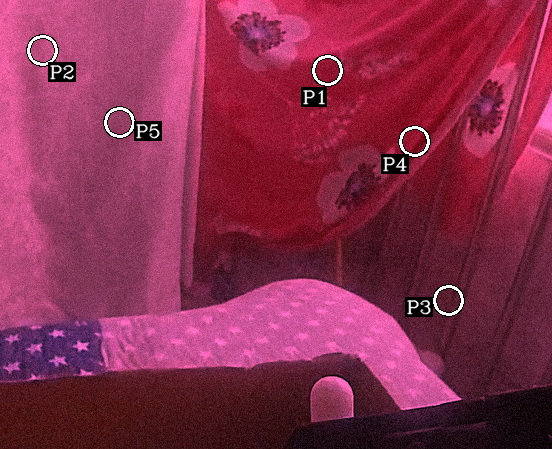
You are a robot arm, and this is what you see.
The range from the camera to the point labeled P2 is 0.91 metres.
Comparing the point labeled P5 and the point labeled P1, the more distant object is the point labeled P1.
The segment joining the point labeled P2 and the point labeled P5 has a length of 0.19 metres.
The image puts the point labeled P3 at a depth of 1.34 metres.
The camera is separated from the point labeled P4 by 1.21 metres.
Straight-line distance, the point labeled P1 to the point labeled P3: 0.58 metres.
